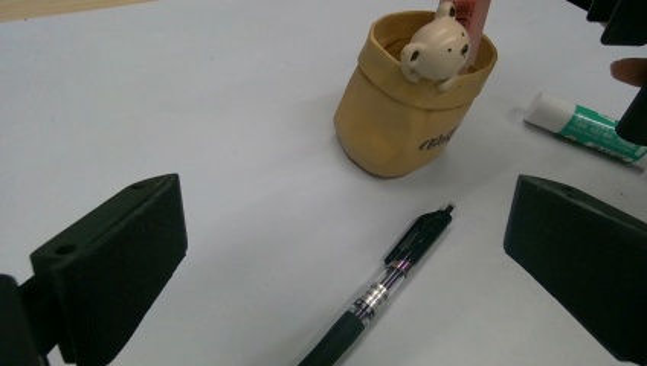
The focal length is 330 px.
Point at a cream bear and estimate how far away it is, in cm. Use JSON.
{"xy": [437, 48], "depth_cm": 14.2}
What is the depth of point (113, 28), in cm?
28.5
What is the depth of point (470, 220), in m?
0.208
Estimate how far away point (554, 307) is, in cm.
18.0
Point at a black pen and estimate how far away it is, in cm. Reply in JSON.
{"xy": [382, 287], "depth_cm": 16.4}
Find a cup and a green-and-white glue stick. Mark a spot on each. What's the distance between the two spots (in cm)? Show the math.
Cup: pixel (412, 98), depth ≈ 16.9 cm
Green-and-white glue stick: pixel (585, 128), depth ≈ 24.8 cm
Offset across the image ≈ 15.3 cm
Depth offset = 24.8 − 16.9 = 7.9 cm
Total distance = √(offset across the image² + depth offset²) = √(15.3² + 7.9²) = 17.2 cm
